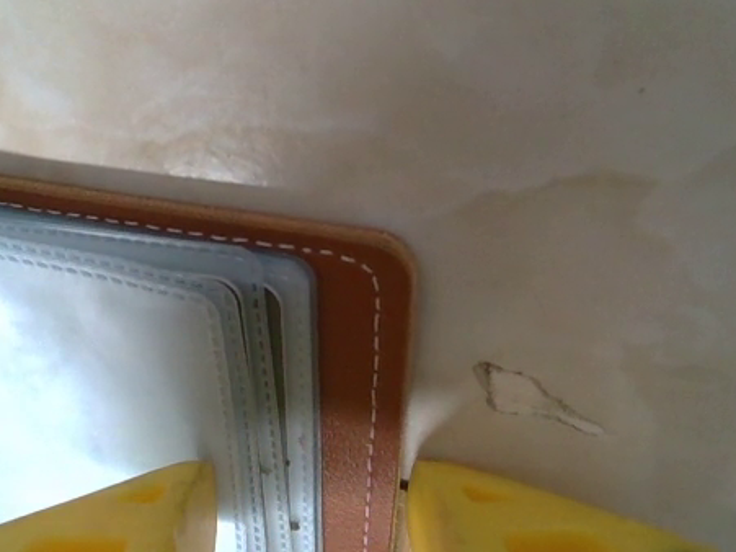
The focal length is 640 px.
Looking at this frame, how far are the fingertips from the wallet at (351, 273)? Use cm.
3.7 centimetres.
